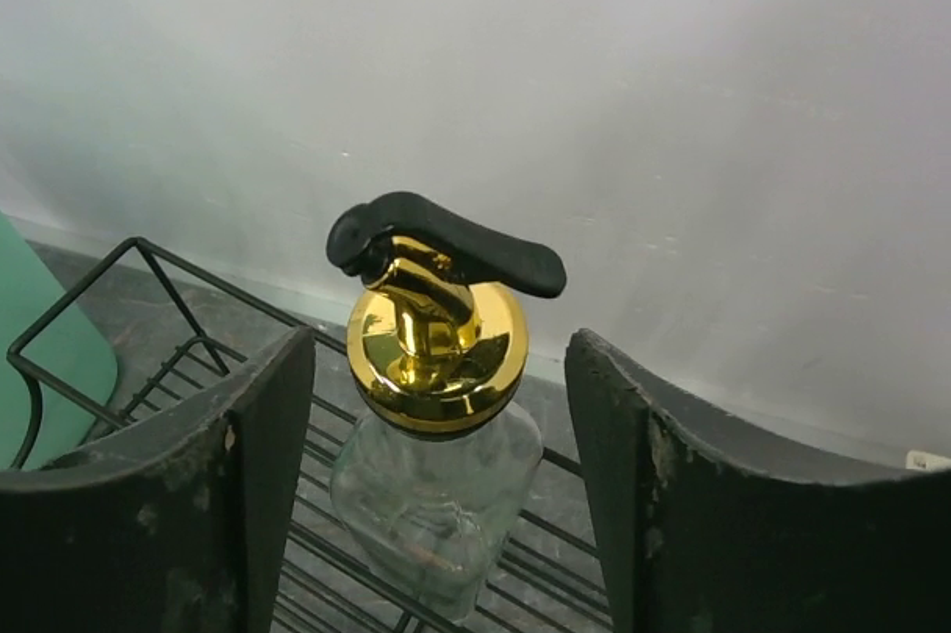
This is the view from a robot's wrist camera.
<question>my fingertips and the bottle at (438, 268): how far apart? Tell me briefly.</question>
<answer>The gap from the gripper tips to the bottle at (438, 268) is around 0.030 m.</answer>
